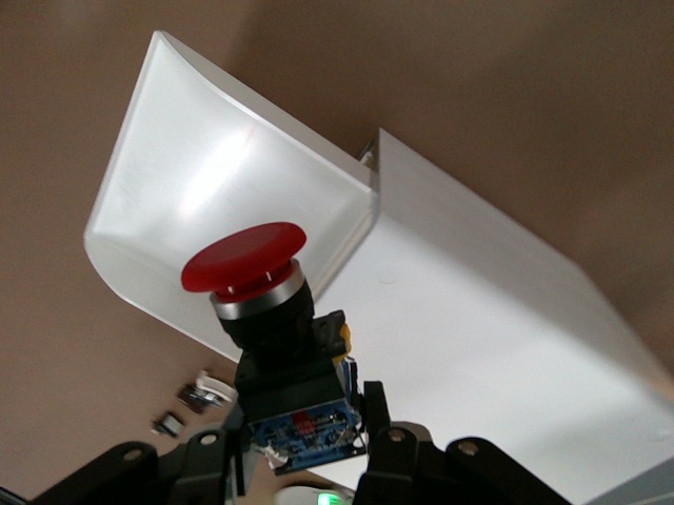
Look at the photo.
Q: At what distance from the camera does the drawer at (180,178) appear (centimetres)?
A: Approximately 42.6 cm.
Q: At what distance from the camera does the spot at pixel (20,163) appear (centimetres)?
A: Approximately 59.2 cm.
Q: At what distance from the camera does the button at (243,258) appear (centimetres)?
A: Approximately 11.3 cm.
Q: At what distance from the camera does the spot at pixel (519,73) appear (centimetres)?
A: Approximately 47.4 cm.
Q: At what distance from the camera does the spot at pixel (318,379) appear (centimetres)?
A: Approximately 12.1 cm.
